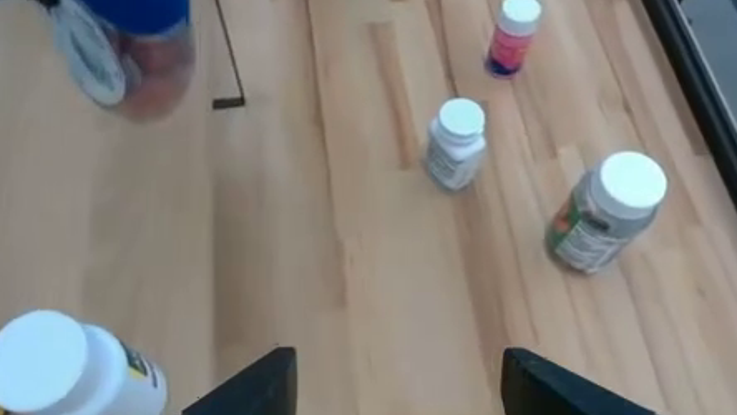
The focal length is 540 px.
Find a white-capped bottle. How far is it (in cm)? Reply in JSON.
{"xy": [452, 155], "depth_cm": 48.0}
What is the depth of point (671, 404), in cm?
45.1
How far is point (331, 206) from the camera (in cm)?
52.6
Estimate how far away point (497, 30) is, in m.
0.544
